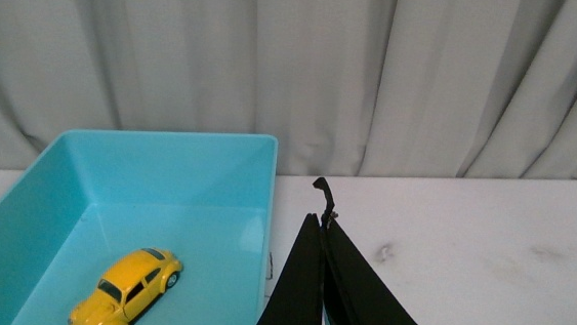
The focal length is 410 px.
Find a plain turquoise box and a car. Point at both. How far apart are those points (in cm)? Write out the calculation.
Plain turquoise box: at (105, 195), depth ≈ 48.9 cm
Car: at (148, 272), depth ≈ 36.4 cm
Gap in the image plane ≈ 10.3 cm
Depth gap = 48.9 − 36.4 = 12.5 cm
Straight-line distance = √(gap in the image plane² + depth gap²) = √(10.3² + 12.5²) = 16.2 cm
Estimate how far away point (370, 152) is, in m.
0.511
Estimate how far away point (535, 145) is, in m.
0.504
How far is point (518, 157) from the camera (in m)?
0.519
